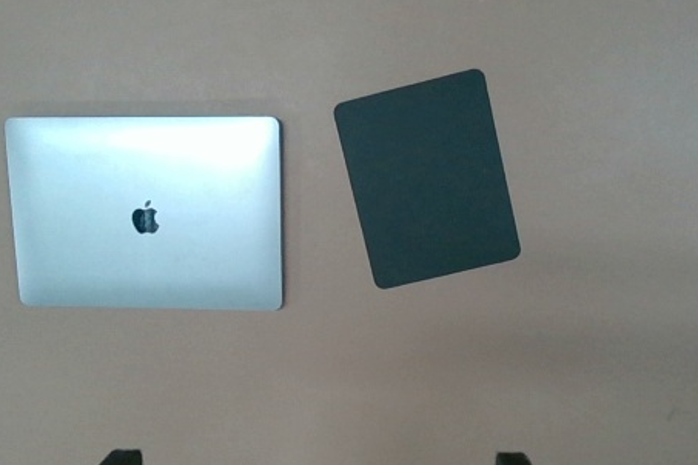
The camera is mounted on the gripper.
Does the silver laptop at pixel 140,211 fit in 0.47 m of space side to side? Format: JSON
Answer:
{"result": true}
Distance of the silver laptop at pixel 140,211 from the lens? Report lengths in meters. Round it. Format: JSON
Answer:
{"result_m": 0.66}
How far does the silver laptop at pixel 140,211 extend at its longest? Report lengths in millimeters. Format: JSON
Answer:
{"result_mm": 305}
